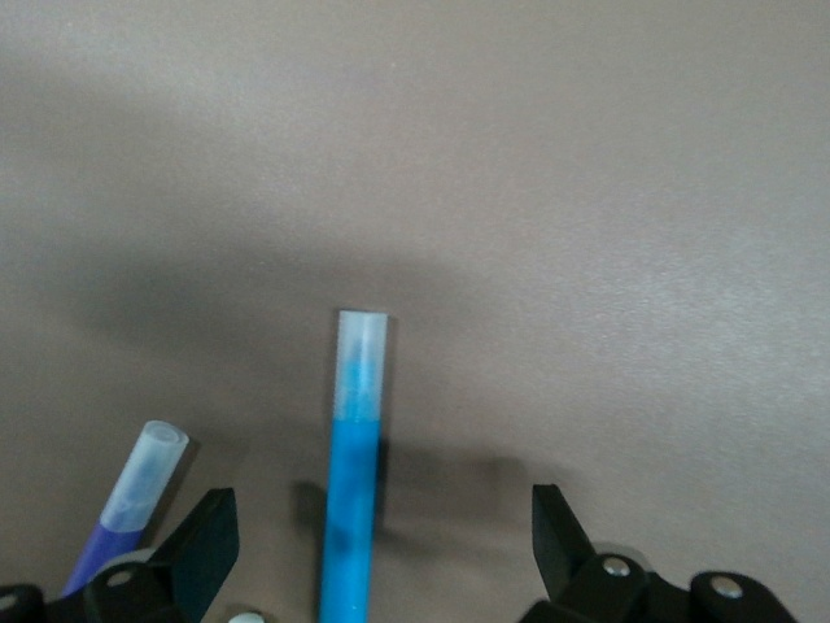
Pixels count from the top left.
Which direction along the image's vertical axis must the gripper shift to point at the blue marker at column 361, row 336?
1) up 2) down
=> 1
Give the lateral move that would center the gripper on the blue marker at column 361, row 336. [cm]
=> Left by 0.7cm
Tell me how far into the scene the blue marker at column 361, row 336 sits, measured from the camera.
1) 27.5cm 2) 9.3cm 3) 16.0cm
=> 3
